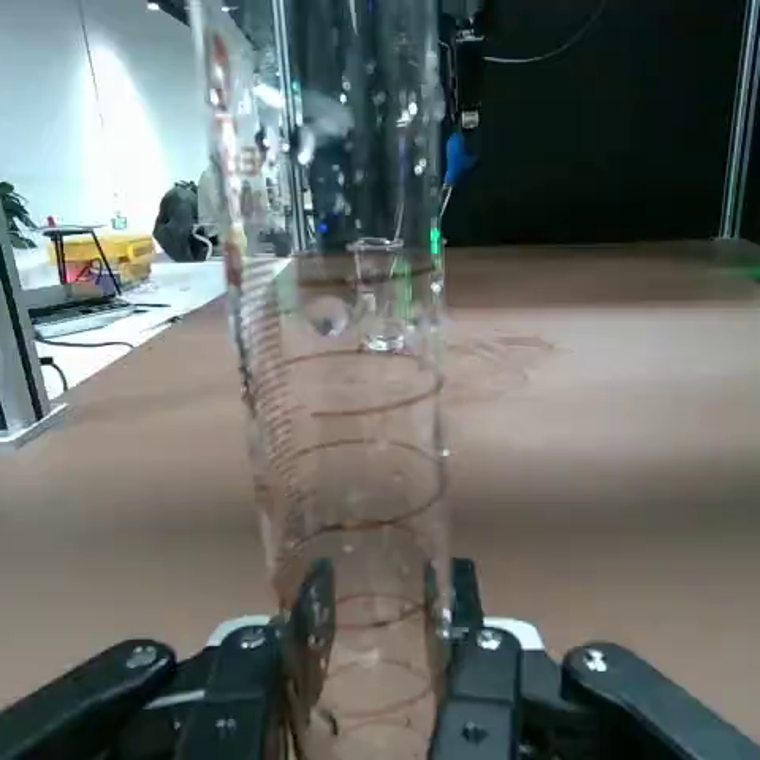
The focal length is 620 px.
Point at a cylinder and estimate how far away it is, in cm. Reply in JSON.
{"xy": [328, 110], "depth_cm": 8.5}
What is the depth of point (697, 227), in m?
1.640
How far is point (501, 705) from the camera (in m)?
0.084
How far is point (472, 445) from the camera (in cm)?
46.0
